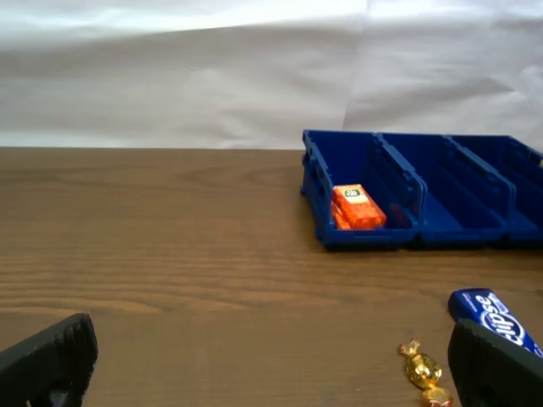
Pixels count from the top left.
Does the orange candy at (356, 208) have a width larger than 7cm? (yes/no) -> no
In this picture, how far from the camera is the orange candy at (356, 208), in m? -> about 0.392m
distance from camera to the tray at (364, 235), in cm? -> about 38.1cm
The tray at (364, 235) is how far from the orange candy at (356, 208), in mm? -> about 31mm
